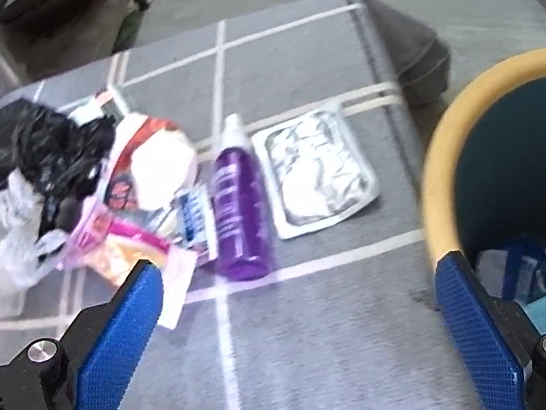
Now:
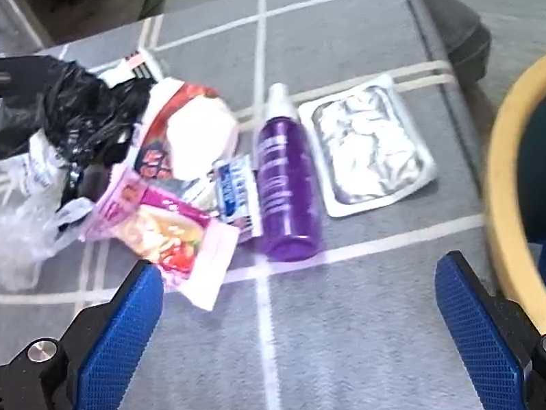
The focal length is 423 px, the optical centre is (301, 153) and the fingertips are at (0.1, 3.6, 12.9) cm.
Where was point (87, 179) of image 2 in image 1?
[63, 212]
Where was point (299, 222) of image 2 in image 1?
[251, 244]
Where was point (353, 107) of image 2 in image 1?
[301, 134]
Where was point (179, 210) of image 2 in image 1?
[142, 238]
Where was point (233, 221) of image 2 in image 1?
[192, 246]
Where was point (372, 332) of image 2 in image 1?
[322, 343]
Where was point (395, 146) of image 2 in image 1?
[340, 169]
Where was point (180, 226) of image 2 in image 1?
[143, 253]
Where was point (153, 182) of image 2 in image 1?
[120, 213]
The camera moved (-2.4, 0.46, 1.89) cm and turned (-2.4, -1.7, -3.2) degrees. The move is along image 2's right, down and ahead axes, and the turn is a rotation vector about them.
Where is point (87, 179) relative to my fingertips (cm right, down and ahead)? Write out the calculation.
Same point in image 1: (63, 212)
Lens distortion: too large to triangulate
Depth ≈ 24.4 cm
Right of the camera ≈ -13.6 cm
Down from the camera ≈ 1.7 cm
From the fingertips = (right, down, depth) − fingertips = (-13.6, 1.7, 24.4) − (0.1, 3.6, 12.9) = (-13.7, -1.9, 11.5) cm
Between the fingers? no
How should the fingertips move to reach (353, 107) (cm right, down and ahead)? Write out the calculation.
Same point in image 1: (301, 134)
Lens distortion: small
Without the rotation = (301, 134) rotated by (2.4, 1.7, 3.2) degrees = (315, 117)
Shift in x = 315 − 353 = -38 px
Pixels from centre = 315 − 301 = 14 px
Depth = (focal length × move right − pixels from centre × move ahead) ÷ shift = (423 × (-2.4) − 14 × 1.89) ÷ (-38) = (-1015.2 − 26.46) ÷ (-38) = -1041.66 ÷ (-38) = 27.4 cm
Right of the camera = (x − centre x) × depth ÷ focal length = (353 − 301) × 27.4 ÷ 423 = 3.4 cm
Down from the camera = (y − centre y) × depth ÷ focal length = (107 − 153) × 27.4 ÷ 423 = -3.0 cm
From the fingertips = (right, down, depth) − fingertips = (3.4, -3.0, 27.4) − (0.1, 3.6, 12.9) = (3.3, -6.6, 14.5) cm
Between the fingers? no
